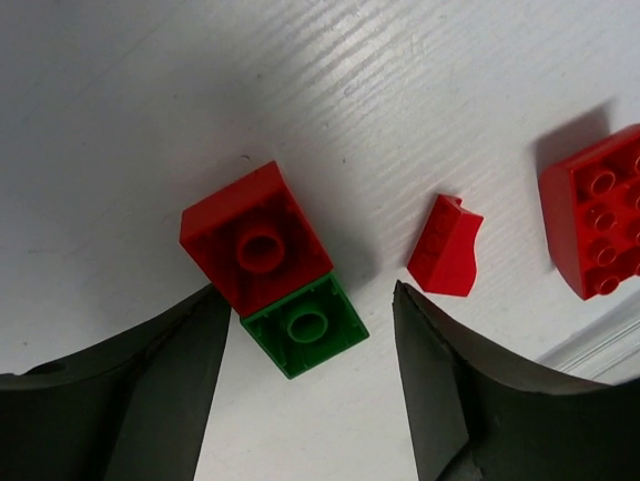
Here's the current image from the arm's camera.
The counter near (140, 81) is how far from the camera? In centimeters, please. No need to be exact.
about 11 cm
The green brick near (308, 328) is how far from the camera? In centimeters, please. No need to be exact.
about 14 cm
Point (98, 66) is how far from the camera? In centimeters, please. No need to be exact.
about 11 cm
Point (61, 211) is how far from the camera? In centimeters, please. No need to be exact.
about 12 cm
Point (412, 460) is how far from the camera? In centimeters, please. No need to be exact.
about 23 cm
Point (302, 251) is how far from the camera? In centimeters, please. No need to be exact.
about 13 cm
